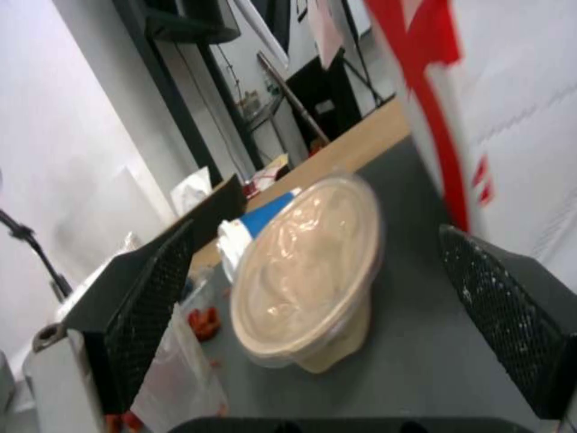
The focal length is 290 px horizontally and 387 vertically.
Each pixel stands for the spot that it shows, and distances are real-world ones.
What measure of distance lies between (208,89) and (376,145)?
94.6cm

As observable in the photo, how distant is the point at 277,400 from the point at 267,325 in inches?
2.68

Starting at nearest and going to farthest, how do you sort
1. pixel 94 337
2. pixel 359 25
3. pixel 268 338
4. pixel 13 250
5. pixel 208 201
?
pixel 94 337, pixel 268 338, pixel 208 201, pixel 13 250, pixel 359 25

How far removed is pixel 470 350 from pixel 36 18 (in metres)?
0.992

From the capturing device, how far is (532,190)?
0.514ft

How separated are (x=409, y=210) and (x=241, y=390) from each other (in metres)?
0.239

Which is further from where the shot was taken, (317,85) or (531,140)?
(317,85)

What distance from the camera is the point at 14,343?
1037 mm

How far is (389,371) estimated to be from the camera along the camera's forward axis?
0.702 feet

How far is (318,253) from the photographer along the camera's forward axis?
31.5 centimetres

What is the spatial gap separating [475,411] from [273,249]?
223 millimetres

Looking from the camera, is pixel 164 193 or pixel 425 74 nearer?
pixel 425 74

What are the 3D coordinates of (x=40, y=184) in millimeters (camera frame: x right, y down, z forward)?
(-723, -70, 839)

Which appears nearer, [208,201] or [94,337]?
[94,337]

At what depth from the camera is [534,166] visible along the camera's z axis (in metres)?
0.153

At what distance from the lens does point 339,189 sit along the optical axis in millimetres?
318

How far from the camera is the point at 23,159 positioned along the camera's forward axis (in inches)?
32.14

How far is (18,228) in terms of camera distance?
2.424 ft

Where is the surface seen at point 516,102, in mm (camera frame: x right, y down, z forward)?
(114, -43, 145)

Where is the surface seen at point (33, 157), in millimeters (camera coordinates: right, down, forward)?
(-722, -127, 813)

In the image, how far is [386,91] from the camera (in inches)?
101.31

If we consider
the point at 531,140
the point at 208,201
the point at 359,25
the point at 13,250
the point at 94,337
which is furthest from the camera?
the point at 359,25

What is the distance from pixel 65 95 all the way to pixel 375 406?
0.913 metres
